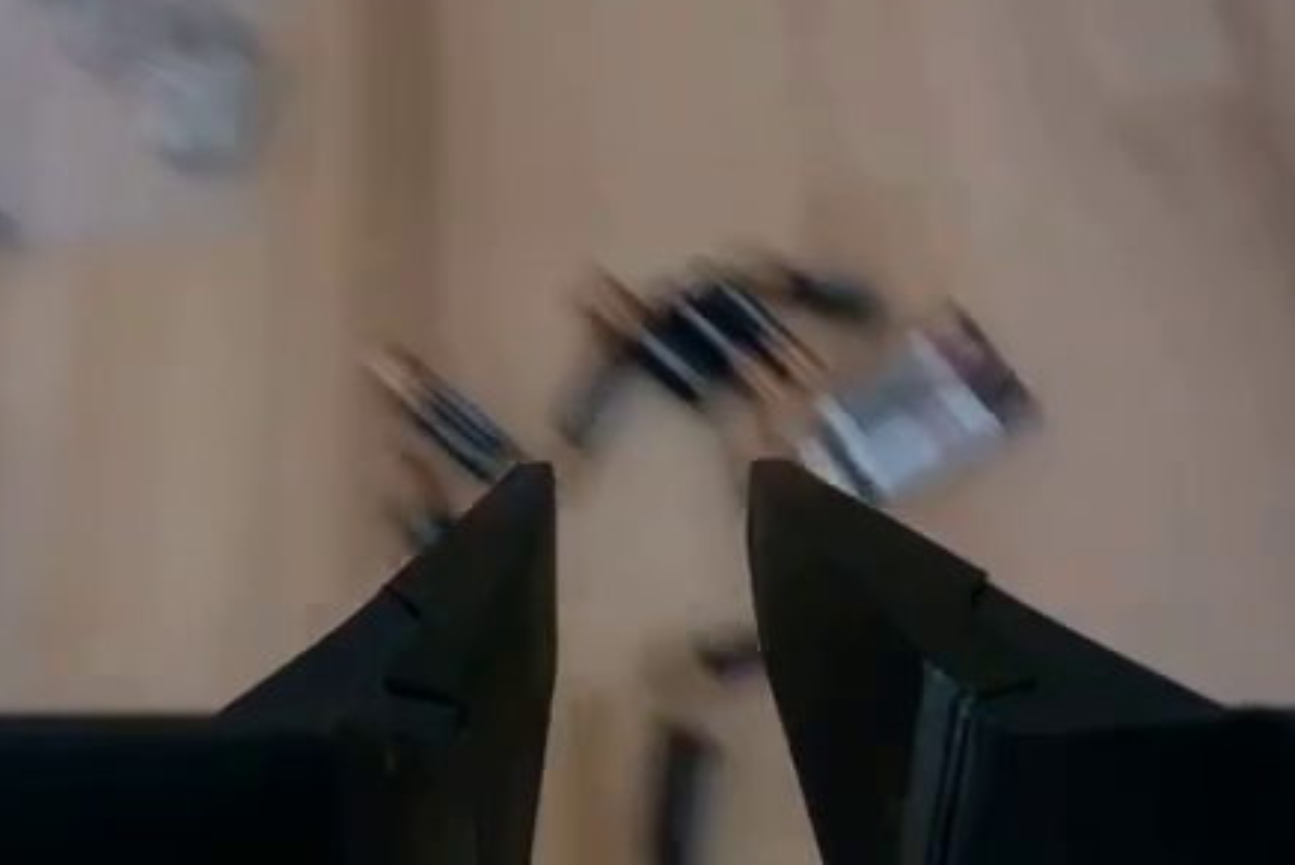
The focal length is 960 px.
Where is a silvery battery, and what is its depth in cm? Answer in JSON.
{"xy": [910, 423], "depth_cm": 24.6}
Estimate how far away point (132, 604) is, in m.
0.26
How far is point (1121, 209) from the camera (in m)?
0.27
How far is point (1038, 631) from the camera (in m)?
0.07
